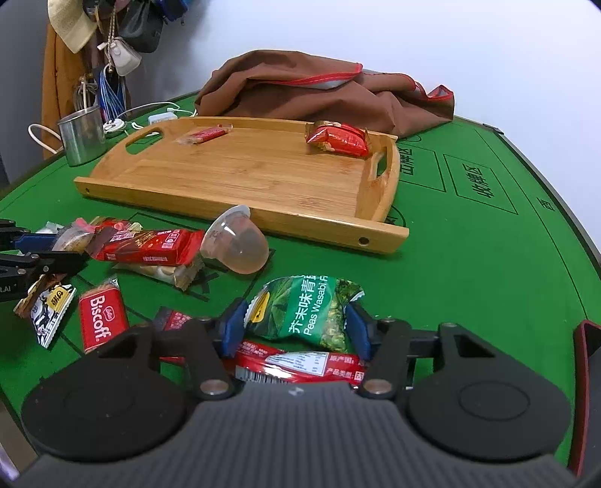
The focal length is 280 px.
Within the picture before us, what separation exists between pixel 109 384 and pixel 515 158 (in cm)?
73.3

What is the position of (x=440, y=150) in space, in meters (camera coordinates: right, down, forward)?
(0.258, -0.158, 0.437)

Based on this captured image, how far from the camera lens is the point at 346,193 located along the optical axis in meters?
0.27

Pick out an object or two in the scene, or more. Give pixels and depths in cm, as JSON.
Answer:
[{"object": "wasabi pea bag", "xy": [307, 307], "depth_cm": 13.5}]

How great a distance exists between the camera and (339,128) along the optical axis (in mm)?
333

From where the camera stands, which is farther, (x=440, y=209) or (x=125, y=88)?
(x=125, y=88)

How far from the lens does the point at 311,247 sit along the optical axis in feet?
0.73

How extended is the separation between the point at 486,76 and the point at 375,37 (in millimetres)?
361

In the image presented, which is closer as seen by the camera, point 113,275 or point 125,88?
point 113,275

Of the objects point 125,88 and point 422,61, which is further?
point 125,88

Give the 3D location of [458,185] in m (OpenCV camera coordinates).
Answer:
(0.219, -0.073, 0.330)

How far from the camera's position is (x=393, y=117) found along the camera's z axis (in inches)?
16.58

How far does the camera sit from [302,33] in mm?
716

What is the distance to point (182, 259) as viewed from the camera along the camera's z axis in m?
0.17

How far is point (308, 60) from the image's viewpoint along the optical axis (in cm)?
42.3

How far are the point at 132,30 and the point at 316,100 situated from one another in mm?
650

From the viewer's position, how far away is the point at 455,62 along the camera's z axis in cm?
61.1

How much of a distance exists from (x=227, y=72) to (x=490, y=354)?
53.6cm
